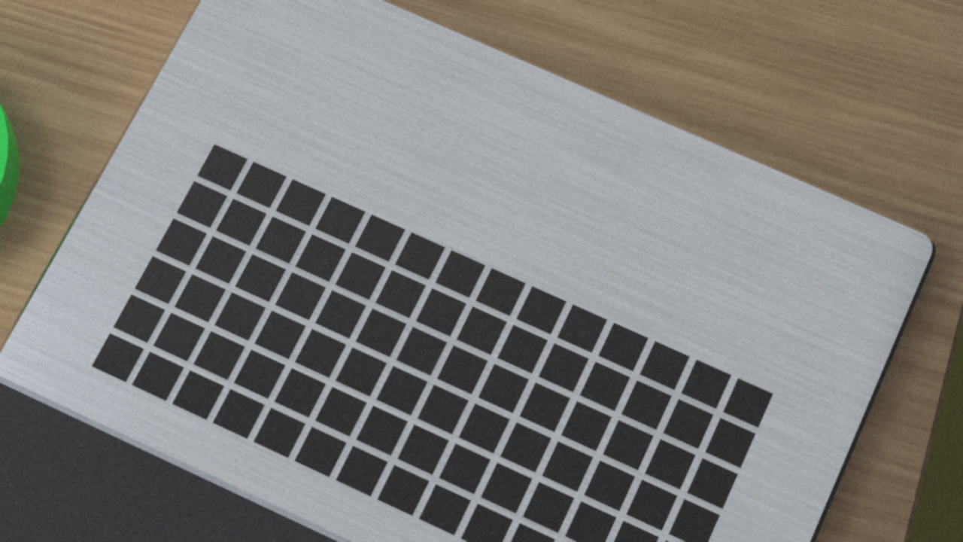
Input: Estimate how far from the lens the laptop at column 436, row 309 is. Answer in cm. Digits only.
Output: 87.7
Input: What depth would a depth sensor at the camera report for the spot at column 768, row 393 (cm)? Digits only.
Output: 86.7
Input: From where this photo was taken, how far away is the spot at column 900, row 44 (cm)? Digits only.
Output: 93.4
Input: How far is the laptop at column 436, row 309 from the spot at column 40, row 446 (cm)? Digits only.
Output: 17.7
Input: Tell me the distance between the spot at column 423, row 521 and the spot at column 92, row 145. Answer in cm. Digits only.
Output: 22.6
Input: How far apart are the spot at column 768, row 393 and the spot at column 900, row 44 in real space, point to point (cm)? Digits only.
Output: 18.1
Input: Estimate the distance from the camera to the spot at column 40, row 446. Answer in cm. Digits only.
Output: 80.2
